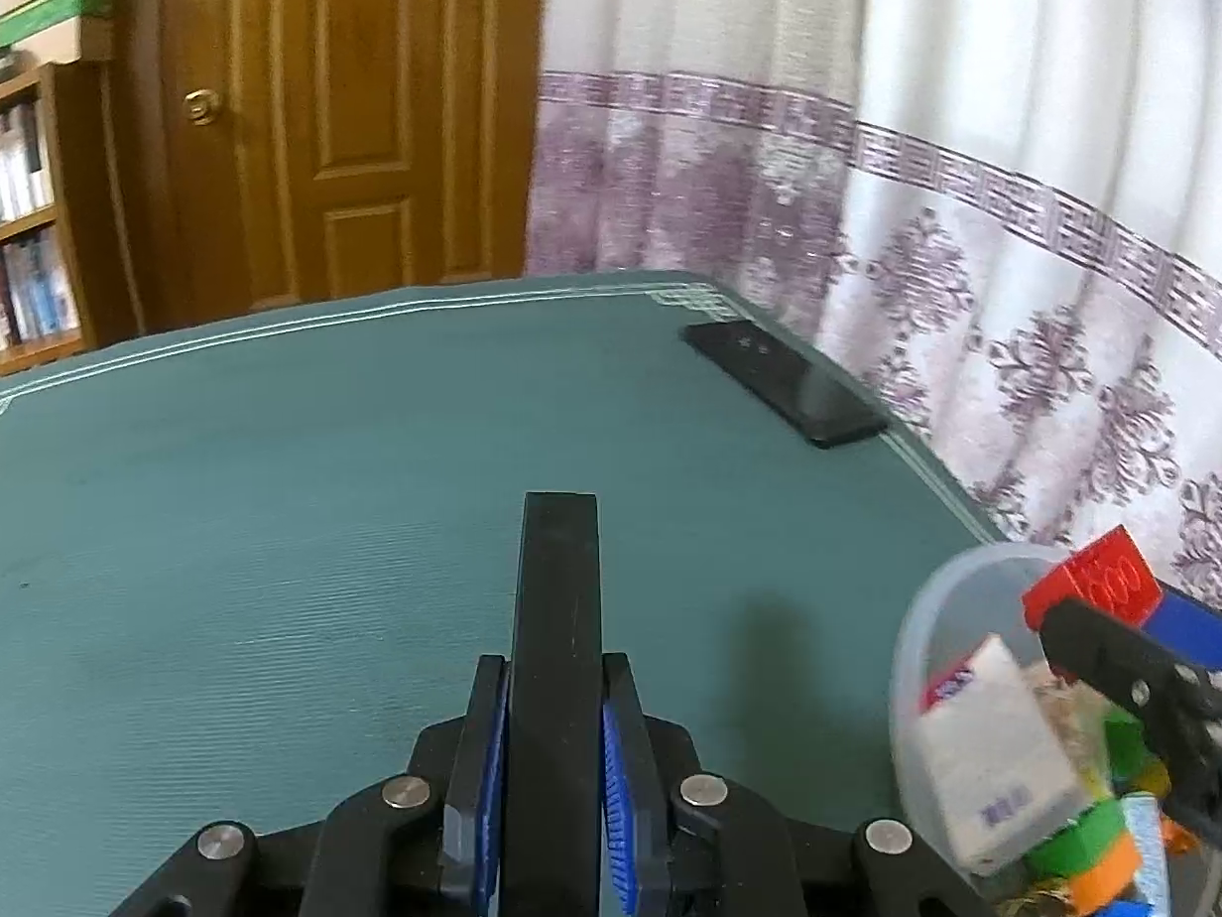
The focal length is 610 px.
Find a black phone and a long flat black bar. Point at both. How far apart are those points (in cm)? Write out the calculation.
Black phone: pixel (785, 382), depth ≈ 40.5 cm
Long flat black bar: pixel (556, 650), depth ≈ 11.1 cm
Offset across the image ≈ 20.7 cm
Depth offset = 40.5 − 11.1 = 29.4 cm
Total distance = √(offset across the image² + depth offset²) = √(20.7² + 29.4²) = 36.0 cm
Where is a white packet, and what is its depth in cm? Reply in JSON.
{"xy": [993, 769], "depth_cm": 14.5}
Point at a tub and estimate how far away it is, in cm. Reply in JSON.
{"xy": [933, 610], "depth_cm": 21.1}
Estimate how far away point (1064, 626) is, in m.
0.111
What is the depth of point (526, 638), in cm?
11.3
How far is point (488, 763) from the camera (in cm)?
8.8
